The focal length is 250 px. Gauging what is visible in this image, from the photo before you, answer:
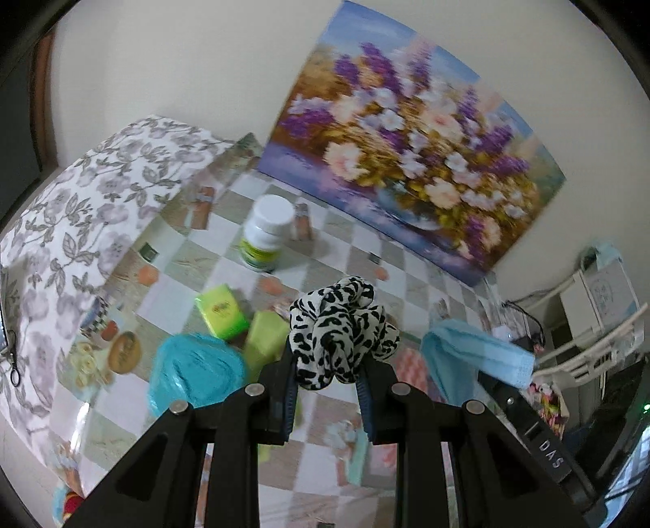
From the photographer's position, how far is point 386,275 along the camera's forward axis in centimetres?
45.7

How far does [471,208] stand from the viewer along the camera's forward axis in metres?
0.45

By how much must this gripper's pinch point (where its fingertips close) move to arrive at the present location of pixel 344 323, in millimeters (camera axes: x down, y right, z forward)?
(-17, 9, -29)

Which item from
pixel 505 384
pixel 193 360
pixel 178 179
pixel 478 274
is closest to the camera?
pixel 505 384

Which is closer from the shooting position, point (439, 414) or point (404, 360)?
point (439, 414)

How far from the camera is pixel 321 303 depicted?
0.371 ft

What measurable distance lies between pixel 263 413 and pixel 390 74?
1.604ft

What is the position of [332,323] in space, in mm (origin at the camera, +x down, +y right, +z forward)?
(18, 4, 101)

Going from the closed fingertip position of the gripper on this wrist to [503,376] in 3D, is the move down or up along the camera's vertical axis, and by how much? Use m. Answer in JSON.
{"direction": "down", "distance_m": 0.039}

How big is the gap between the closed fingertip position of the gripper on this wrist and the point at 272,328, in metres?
0.15

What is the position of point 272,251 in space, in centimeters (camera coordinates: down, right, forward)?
(-3.5, -6.5, 31.4)

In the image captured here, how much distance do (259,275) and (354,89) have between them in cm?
36.1

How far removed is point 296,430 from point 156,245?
30.7cm

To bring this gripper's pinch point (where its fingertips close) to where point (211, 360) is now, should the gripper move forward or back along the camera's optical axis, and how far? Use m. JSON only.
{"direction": "forward", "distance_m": 0.057}

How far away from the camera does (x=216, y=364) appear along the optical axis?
0.615ft

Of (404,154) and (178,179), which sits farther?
(404,154)

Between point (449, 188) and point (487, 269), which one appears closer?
point (449, 188)

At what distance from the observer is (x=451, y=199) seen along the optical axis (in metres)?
0.45

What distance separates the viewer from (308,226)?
442mm

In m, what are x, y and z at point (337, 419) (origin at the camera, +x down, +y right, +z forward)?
(0.184, 0.018, 0.289)

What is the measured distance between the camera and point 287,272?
0.38m

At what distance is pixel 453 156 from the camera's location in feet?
1.29

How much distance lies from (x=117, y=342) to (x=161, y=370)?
0.12 m

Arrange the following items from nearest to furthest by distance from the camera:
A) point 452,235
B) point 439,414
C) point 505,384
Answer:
1. point 439,414
2. point 505,384
3. point 452,235

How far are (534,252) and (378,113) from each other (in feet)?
1.97

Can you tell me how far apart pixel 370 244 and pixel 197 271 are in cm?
32.4

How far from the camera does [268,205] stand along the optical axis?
284mm
